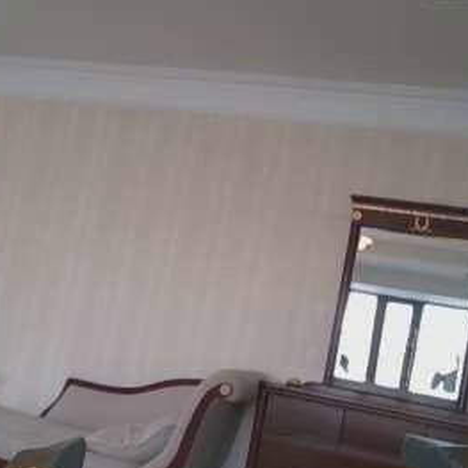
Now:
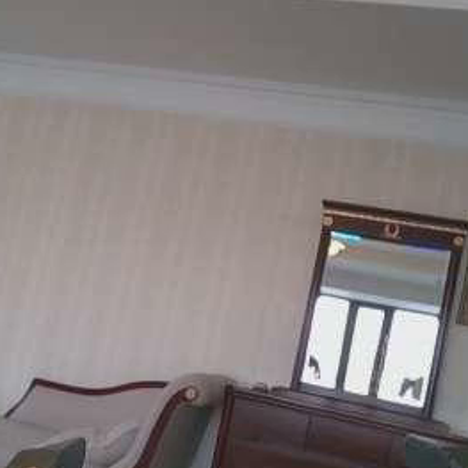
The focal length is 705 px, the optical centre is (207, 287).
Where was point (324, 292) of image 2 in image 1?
[354, 288]
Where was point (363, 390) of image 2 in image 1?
[395, 384]
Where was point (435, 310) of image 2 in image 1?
[466, 303]
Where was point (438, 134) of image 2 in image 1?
[466, 125]
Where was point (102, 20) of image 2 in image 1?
[128, 23]
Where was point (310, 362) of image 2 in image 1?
[341, 357]
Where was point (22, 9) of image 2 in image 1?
[49, 15]
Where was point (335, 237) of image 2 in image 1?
[364, 232]
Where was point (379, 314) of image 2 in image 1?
[408, 308]
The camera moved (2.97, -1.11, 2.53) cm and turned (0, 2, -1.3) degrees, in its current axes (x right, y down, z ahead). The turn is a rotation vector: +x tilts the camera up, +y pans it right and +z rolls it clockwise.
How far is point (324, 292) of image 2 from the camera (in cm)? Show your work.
In image 1: (354, 288)
Lens distortion: small
Corrected for the turn = (354, 288) rotated by (0, -2, 1.3) degrees = (328, 291)
Disparity in x = 328 - 324 = 4 px, too small to triangulate
Estimated depth ≈ 366.3 cm
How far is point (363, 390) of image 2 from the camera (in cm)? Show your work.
In image 1: (395, 384)
Lens distortion: small
Corrected for the turn = (395, 384) rotated by (0, -2, 1.3) degrees = (367, 387)
Disparity in x = 367 - 363 = 4 px, too small to triangulate
Estimated depth ≈ 356.1 cm
